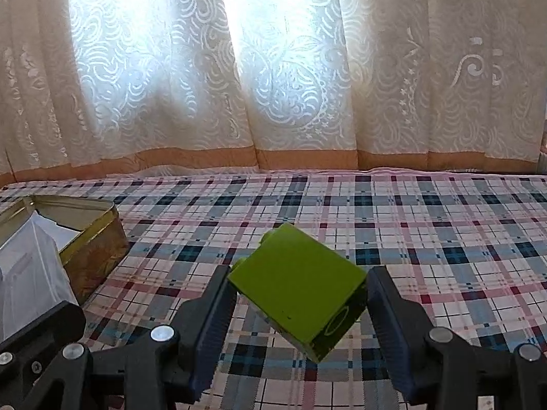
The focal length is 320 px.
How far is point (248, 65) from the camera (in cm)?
39.2
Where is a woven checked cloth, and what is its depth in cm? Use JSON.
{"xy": [507, 260], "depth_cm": 24.2}
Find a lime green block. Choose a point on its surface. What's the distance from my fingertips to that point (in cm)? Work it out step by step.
Where the fingertips would meet: pixel (301, 278), depth ≈ 12.9 cm
Lime green block: pixel (308, 290), depth ≈ 9.8 cm
Ahead = object depth − fingertip depth = 9.8 − 12.9 = -3.1 cm
Right of the fingertips ≈ 0.2 cm
Down from the fingertips ≈ -0.5 cm
Total distance = √(ahead² + right² + down²) = √((-3.1)² + 0.2² + (-0.5)²) = 3.1 cm
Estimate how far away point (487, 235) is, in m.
0.28
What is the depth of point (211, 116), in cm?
42.4
